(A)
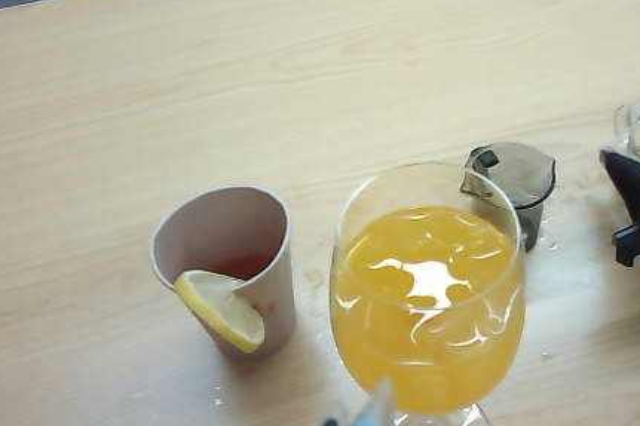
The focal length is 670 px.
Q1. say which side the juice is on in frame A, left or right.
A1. right

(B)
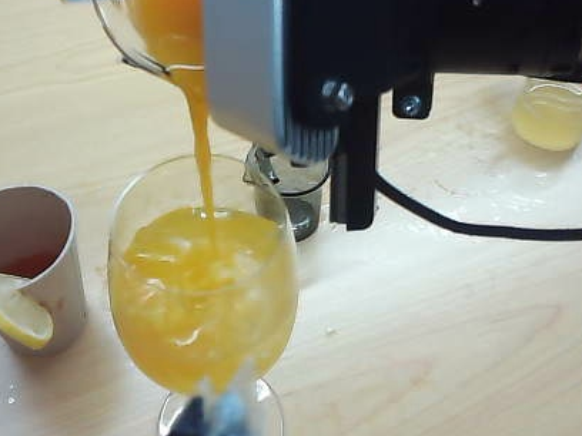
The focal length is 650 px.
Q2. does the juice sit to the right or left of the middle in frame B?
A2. left

